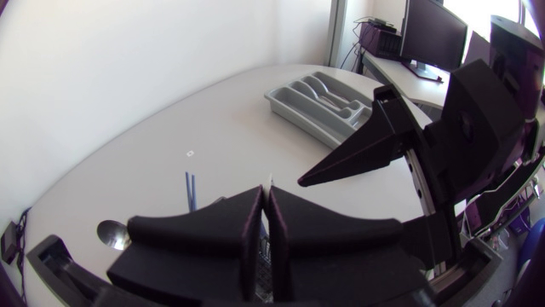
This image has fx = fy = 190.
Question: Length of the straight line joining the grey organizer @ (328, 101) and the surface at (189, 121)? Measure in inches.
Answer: 18.0 inches

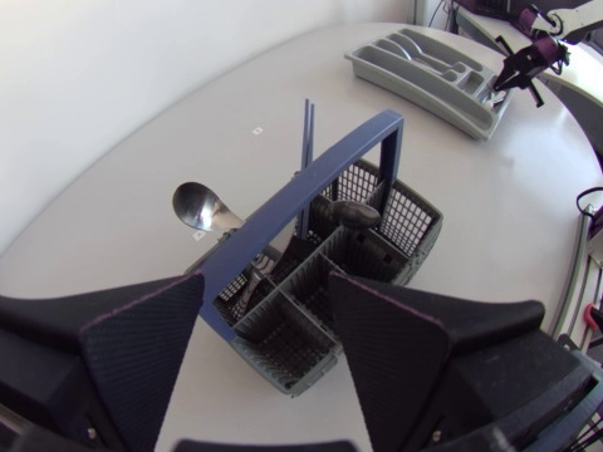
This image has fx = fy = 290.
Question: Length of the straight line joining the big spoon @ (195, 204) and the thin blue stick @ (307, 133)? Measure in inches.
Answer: 4.9 inches

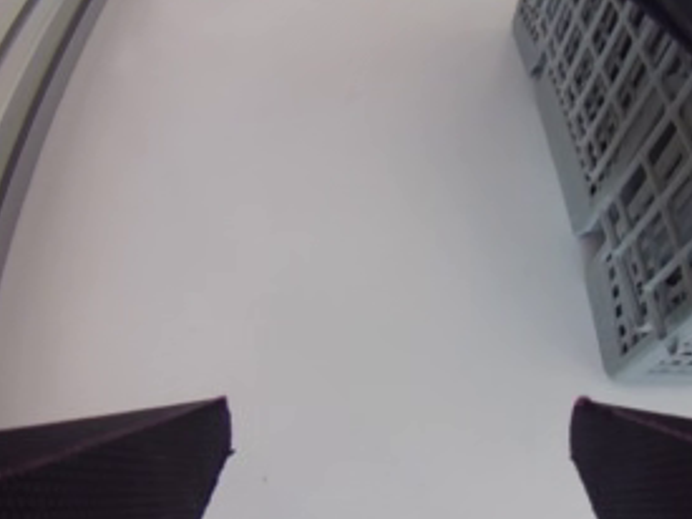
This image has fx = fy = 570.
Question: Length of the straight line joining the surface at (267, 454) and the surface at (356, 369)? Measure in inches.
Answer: 1.7 inches

